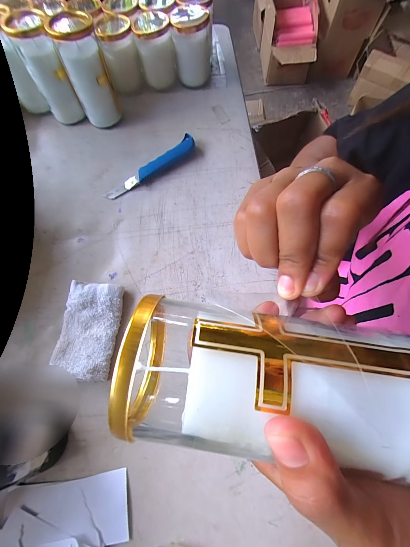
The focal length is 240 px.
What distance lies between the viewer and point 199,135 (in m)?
0.460

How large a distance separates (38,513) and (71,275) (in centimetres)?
27.1

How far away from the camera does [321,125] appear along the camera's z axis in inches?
26.99

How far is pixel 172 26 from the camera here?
422 mm

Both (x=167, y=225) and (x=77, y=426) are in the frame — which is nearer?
(x=77, y=426)

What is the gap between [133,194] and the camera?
0.417 metres

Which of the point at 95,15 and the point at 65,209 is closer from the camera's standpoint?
the point at 65,209

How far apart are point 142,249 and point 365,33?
6.711ft

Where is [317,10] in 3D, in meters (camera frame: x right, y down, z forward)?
(0.679, -1.593, 1.530)

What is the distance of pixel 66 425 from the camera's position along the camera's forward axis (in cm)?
27.9

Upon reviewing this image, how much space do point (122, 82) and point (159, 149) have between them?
168mm

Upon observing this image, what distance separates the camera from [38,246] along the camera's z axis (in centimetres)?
38.1

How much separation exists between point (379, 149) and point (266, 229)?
8.89 inches

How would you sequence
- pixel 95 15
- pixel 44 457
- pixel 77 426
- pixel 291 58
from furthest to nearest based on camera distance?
pixel 291 58 → pixel 95 15 → pixel 77 426 → pixel 44 457

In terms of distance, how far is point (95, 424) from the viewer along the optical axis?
282mm

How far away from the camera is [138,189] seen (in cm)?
41.8

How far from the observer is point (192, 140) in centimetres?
43.6

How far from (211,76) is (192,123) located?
0.479 feet

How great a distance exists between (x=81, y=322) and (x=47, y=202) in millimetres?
234

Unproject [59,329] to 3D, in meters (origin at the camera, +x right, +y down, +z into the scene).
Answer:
(-0.199, 0.076, 0.330)

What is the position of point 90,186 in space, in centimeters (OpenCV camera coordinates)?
(-19.9, -14.9, 42.4)

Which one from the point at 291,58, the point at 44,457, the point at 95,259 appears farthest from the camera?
the point at 291,58

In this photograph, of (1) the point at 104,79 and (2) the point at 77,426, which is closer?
(2) the point at 77,426
